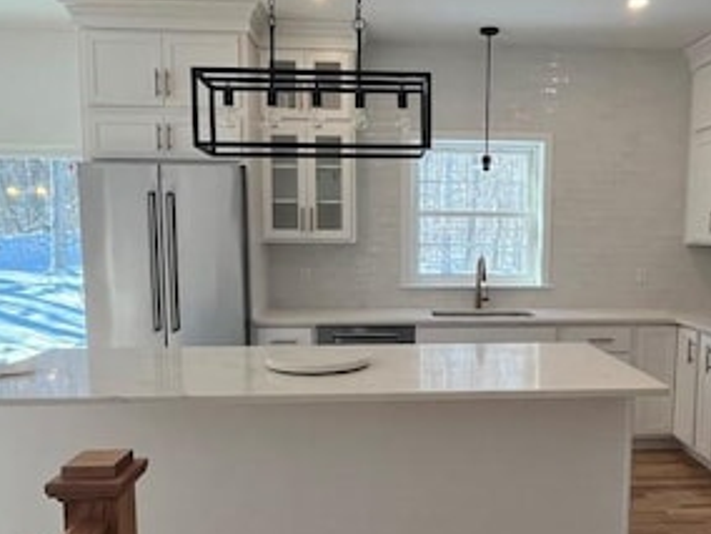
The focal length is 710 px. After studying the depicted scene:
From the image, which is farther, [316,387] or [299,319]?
[299,319]

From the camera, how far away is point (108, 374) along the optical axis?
2788mm

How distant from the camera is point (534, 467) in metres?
2.72

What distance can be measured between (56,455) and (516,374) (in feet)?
5.81

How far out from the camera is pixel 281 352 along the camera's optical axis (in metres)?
3.20

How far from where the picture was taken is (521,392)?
7.97ft

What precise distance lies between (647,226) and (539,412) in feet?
8.95

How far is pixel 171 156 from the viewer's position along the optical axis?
14.0 ft

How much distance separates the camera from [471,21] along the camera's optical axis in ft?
14.4

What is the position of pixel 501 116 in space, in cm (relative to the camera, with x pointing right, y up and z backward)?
(104, 103, -491)

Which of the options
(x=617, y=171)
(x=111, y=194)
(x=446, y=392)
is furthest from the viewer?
(x=617, y=171)

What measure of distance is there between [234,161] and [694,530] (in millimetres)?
3106

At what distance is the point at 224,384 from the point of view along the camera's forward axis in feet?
8.57

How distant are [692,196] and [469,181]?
1572mm

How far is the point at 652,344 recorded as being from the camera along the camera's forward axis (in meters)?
4.39

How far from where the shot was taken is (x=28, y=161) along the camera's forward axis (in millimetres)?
5135

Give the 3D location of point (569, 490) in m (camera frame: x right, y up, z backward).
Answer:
(0.87, -0.90, -2.71)

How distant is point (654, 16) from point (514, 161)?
1329 millimetres

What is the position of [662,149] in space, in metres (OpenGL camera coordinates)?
(2.20, 0.83, -4.87)

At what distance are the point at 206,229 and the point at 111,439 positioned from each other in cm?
161

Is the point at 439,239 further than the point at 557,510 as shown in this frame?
Yes

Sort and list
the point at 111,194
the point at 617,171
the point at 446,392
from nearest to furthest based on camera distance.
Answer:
the point at 446,392 < the point at 111,194 < the point at 617,171

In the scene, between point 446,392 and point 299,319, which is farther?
point 299,319
